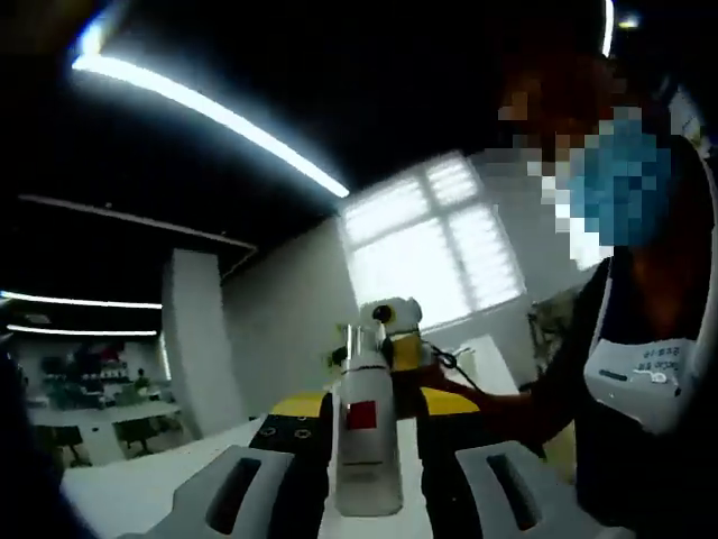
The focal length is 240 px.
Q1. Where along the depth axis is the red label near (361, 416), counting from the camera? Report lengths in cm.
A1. 9.7 centimeters

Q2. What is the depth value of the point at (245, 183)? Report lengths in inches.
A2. 80.0 inches

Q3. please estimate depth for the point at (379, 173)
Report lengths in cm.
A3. 274.2 centimeters

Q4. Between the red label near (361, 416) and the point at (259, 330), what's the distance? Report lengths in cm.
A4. 359.4 centimeters

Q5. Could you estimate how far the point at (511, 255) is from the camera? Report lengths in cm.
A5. 203.8 centimeters

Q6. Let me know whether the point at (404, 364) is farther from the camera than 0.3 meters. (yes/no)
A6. No

